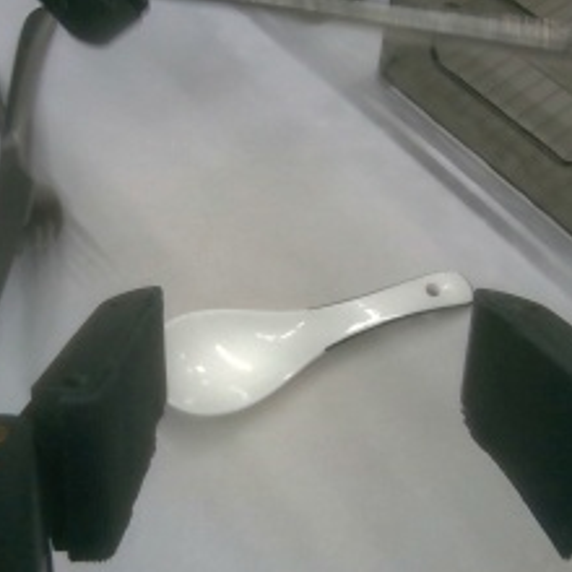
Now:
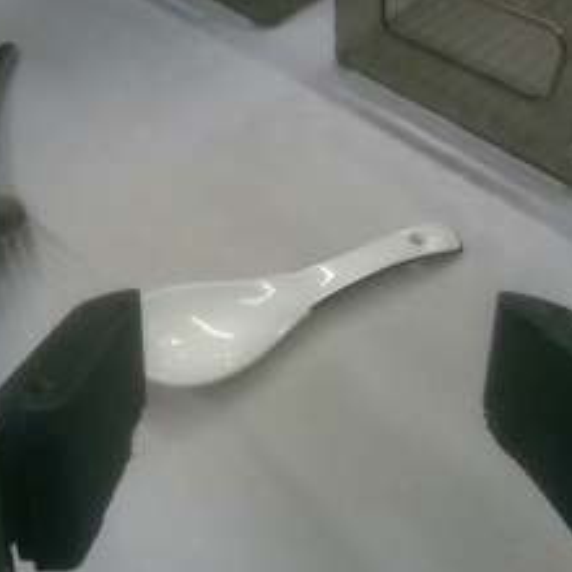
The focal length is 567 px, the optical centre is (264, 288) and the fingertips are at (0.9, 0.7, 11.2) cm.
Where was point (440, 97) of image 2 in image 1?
[476, 132]
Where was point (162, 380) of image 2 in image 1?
[182, 408]
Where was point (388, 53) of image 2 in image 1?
[430, 75]
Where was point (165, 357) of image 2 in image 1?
[187, 384]
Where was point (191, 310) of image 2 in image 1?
[214, 339]
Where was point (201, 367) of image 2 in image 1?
[219, 397]
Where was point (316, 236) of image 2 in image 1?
[338, 271]
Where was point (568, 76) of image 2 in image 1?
out of view
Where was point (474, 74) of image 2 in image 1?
[516, 127]
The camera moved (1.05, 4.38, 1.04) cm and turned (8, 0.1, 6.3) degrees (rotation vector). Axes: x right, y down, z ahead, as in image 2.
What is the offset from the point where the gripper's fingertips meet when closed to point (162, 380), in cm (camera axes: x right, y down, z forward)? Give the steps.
In image 1: (182, 408)
Lens distortion: small
Corrected for the turn = (182, 408) rotated by (-8, -0.1, -6.3) degrees = (196, 503)
Disparity in y = 503 − 380 = 123 px
Pixels from centre = 503 − 288 = 215 px
Depth = (focal length × move down − pixels from centre × move ahead) ÷ disparity = (567 × 4.38 − 215 × 1.04) ÷ 123 = (2483.46 − 223.6) ÷ 123 = 2259.86 ÷ 123 = 18.4 cm
Right of the camera = (x − centre x) × depth ÷ focal length = (162 − 264) × 18.4 ÷ 567 = -3.3 cm
Down from the camera = (y − centre y) × depth ÷ focal length = (380 − 288) × 18.4 ÷ 567 = 3.0 cm
From the fingertips = (right, down, depth) − fingertips = (-3.3, 3.0, 18.4) − (0.9, 0.7, 11.2) = (-4.2, 2.3, 7.2) cm
Would closing now pinch that exact spot? no
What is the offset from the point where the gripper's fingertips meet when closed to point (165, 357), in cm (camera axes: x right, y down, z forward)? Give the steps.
In image 1: (187, 384)
Lens distortion: small
Corrected for the turn = (187, 384) rotated by (-8, -0.1, -6.3) degrees = (199, 476)
Disparity in y = 476 − 357 = 119 px
Pixels from centre = 476 − 288 = 188 px
Depth = (focal length × move down − pixels from centre × move ahead) ÷ disparity = (567 × 4.38 − 188 × 1.04) ÷ 119 = (2483.46 − 195.52) ÷ 119 = 2287.94 ÷ 119 = 19.2 cm
Right of the camera = (x − centre x) × depth ÷ focal length = (165 − 264) × 19.2 ÷ 567 = -3.4 cm
Down from the camera = (y − centre y) × depth ÷ focal length = (357 − 288) × 19.2 ÷ 567 = 2.3 cm
From the fingertips = (right, down, depth) − fingertips = (-3.4, 2.3, 19.2) − (0.9, 0.7, 11.2) = (-4.3, 1.6, 8.0) cm
Would closing now pinch that exact spot? no
